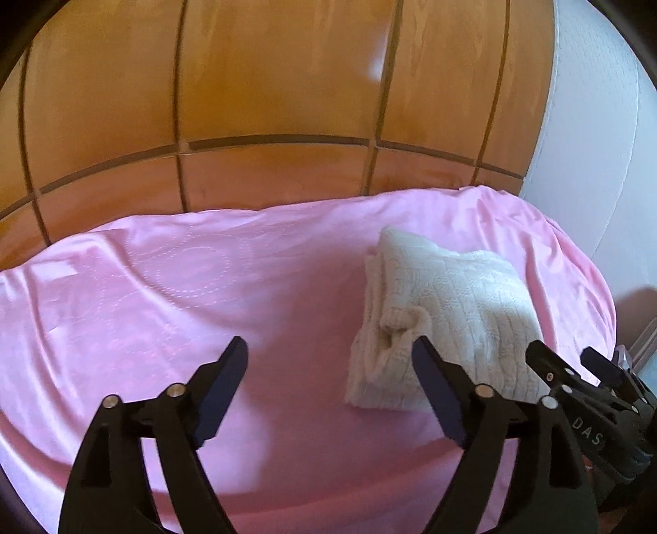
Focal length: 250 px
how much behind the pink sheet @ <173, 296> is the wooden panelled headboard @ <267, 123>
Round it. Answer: Compared with the pink sheet @ <173, 296>, the wooden panelled headboard @ <267, 123> is farther from the lens by 4 inches.
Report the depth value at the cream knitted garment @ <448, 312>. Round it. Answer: In this image, the depth of the cream knitted garment @ <448, 312> is roughly 9 inches.
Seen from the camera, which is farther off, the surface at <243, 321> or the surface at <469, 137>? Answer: For the surface at <243, 321> versus the surface at <469, 137>, the deeper object is the surface at <469, 137>.
